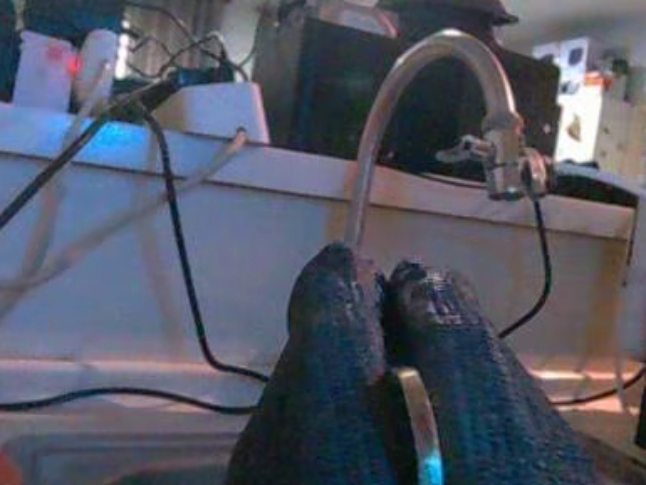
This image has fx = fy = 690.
Operator: Along the viewing direction, how far away is pixel (7, 445)?
Robot: 46.4 cm
Operator: Estimate the distance from the camera to pixel (217, 354).
Robot: 60.1 cm
Operator: Camera-to-pixel (104, 143) range?
Robot: 52.2 cm
Operator: Compute the depth of pixel (281, 381) in camera coordinates.
Robot: 6.9 cm
Operator: Is pixel (583, 348) in excess of 56 cm from the lens? Answer yes or no.
Robot: yes
Operator: Determine whether pixel (385, 393) is located at a distance greater than 14 cm from the camera. Answer yes or no.
Robot: no
Operator: Estimate the distance from the camera to pixel (163, 442).
Robot: 50.9 cm
